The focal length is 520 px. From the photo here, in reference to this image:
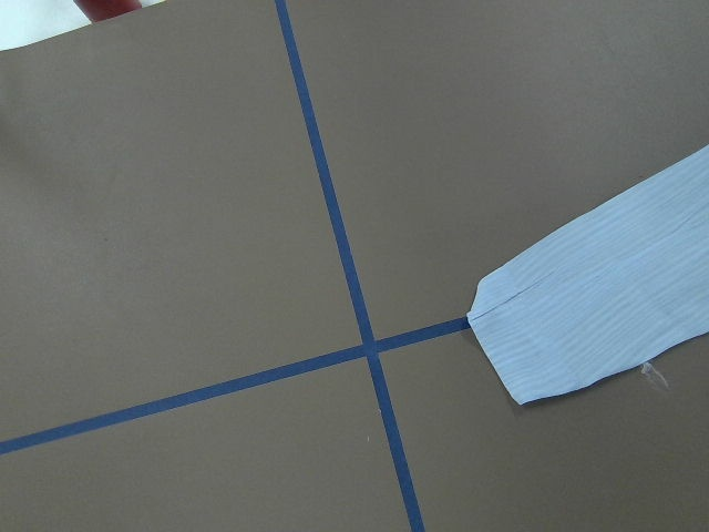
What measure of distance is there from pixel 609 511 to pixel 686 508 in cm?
5.4

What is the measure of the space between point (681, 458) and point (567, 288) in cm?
14.8

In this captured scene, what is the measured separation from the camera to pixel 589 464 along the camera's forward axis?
1.265ft

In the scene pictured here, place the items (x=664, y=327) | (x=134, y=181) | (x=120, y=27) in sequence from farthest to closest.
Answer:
(x=120, y=27) → (x=134, y=181) → (x=664, y=327)

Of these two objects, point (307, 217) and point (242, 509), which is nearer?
point (242, 509)

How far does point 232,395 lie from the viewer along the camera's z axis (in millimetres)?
427

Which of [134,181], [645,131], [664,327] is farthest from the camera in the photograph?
[134,181]

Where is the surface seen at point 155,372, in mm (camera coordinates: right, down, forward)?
(-170, 88, 438)

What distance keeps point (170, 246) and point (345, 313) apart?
0.172m

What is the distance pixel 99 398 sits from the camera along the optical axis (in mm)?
438

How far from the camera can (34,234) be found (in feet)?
1.586

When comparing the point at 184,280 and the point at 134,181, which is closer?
the point at 184,280

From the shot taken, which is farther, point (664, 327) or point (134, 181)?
point (134, 181)

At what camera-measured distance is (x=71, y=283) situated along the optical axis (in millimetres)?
467

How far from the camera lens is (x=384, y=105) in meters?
0.477

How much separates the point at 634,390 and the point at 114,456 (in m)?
0.418

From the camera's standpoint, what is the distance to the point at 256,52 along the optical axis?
1.660ft

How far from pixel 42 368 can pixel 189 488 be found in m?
0.171

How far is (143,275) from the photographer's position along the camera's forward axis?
1.513 feet

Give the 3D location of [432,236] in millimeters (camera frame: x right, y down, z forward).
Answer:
(66, -28, 442)

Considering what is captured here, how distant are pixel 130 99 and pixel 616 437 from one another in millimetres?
527

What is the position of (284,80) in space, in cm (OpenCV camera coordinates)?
(-6.8, -18.1, 49.5)

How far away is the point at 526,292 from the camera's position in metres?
0.420
